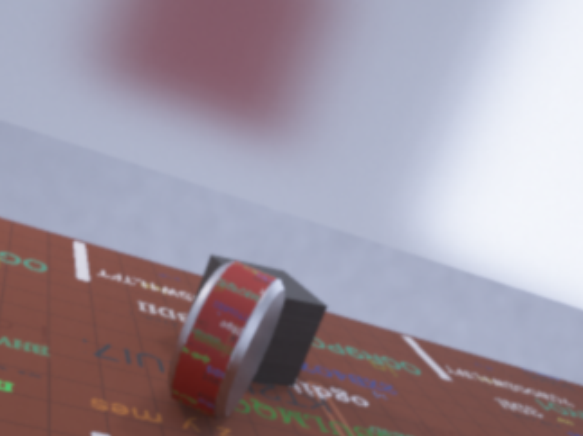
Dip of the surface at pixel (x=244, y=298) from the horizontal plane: 37 deg
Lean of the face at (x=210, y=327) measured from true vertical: 22 deg
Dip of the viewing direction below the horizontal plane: 9 deg
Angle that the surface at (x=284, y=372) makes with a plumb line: 0 deg
